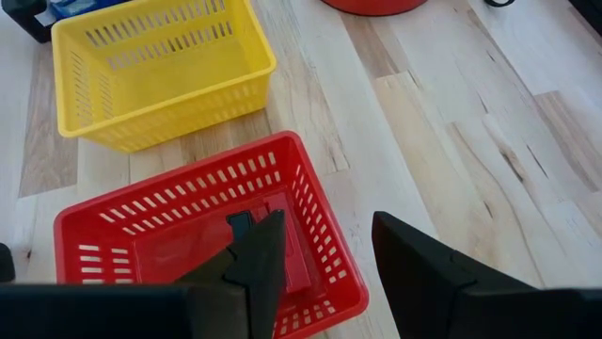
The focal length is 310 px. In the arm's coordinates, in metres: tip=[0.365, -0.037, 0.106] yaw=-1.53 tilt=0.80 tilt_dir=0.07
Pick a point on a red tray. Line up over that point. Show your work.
Red tray: at (320, 226)
Where the gripper would land: (322, 264)
Offset right in the image ≈ -0.001 m
Offset up in the image ≈ 0.020 m
Image right, in the arm's axes = (cos(yaw), sin(yaw)) = (cos(-1.53), sin(-1.53)) = (0.041, -0.999)
Image up, in the arm's axes = (-sin(yaw), cos(yaw)) = (0.999, 0.041)
Move = offset right × image right + offset up × image up = -0.001 × (0.041, -0.999) + 0.020 × (0.999, 0.041) = (0.020, 0.002) m
Target = tip + move = (0.365, -0.037) + (0.020, 0.002) = (0.385, -0.035) m
Length of the move = √(0.020² + 0.002²) = 0.02010 m
Lined up before moving (within 0.02 m)? 0.02010 ≥ 0.02, so no
